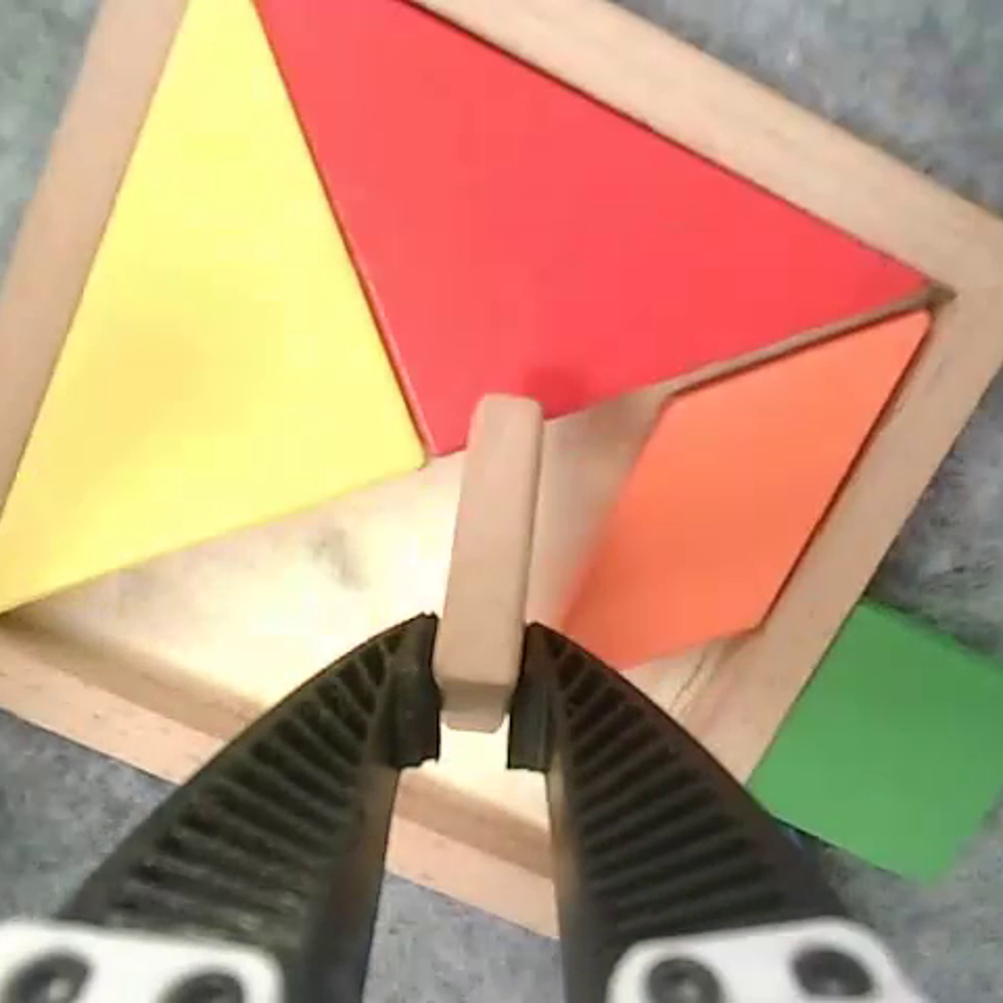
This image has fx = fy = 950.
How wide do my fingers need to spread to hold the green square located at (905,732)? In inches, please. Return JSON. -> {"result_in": 1.3}
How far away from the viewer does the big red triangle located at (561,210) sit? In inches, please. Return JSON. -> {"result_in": 4.7}
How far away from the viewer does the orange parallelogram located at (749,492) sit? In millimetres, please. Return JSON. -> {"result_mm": 129}
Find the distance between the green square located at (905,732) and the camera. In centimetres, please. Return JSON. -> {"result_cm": 13.7}
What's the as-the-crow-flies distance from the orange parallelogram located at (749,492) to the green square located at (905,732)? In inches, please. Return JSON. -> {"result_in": 1.7}
